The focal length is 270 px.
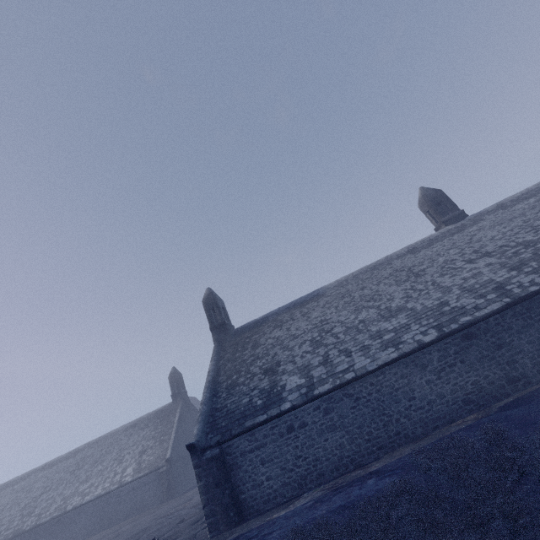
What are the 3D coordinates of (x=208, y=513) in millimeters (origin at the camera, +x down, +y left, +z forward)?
(9488, 2384, 10523)

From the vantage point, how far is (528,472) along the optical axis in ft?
17.3

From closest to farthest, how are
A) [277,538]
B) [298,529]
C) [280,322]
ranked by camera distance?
1. [298,529]
2. [277,538]
3. [280,322]

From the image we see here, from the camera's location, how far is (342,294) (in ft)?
58.7

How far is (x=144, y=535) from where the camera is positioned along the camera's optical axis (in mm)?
15883

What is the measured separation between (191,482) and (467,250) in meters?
33.1

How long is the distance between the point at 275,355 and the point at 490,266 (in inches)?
477

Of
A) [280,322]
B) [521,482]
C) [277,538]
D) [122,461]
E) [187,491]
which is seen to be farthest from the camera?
[122,461]

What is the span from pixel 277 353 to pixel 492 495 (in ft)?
36.0

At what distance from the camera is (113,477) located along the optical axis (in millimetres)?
27953

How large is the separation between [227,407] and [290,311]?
7.75m

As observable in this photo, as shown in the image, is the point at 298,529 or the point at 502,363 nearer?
the point at 298,529

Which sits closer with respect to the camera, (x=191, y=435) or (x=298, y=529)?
(x=298, y=529)

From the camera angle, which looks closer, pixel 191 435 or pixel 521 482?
pixel 521 482

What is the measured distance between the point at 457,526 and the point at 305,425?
7450mm

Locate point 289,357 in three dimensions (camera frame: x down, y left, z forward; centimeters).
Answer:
(467, -106, 1443)

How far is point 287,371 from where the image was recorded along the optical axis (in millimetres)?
13531

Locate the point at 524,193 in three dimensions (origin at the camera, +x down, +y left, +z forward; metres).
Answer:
(-5.46, -18.20, 19.31)

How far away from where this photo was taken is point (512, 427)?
25.3ft

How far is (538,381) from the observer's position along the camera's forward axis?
1018cm

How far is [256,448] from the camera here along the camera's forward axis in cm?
1131

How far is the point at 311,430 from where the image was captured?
11.1m

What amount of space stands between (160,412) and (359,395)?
104 ft
